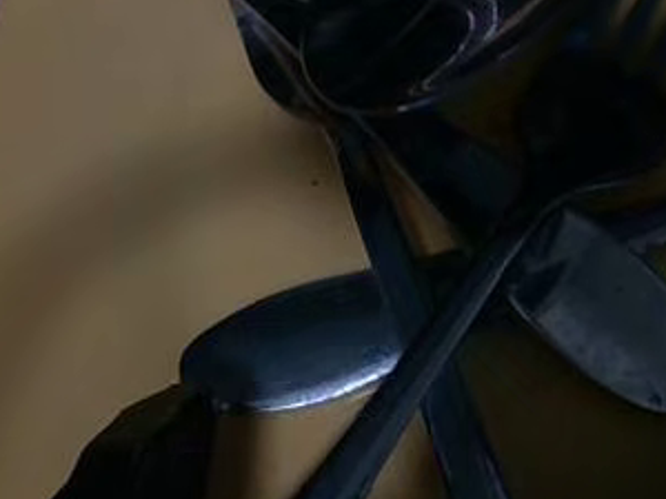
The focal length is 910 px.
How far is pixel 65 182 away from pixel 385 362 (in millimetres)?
51

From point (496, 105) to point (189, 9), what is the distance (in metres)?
0.05

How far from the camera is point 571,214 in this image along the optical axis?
0.10 m

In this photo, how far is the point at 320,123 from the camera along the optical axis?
11.7cm

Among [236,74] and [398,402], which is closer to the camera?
[398,402]

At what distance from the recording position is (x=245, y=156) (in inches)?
4.71

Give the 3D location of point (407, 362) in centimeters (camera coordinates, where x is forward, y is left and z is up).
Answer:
(9.7, -0.8, -1.2)

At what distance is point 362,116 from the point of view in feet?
0.37

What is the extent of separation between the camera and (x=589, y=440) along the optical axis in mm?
101

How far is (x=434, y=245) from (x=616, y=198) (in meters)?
0.02

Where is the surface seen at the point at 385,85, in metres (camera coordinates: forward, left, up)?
(0.113, -0.007, 0.021)

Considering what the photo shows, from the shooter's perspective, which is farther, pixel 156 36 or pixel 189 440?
pixel 156 36

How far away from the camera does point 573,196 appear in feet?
0.34

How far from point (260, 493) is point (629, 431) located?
43 mm

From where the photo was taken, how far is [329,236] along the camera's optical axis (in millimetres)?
113

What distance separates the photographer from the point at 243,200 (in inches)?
4.64

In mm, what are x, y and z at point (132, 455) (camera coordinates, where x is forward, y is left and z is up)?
(86, 19, -20)

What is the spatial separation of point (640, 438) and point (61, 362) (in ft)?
0.23

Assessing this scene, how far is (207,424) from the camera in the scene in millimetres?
105
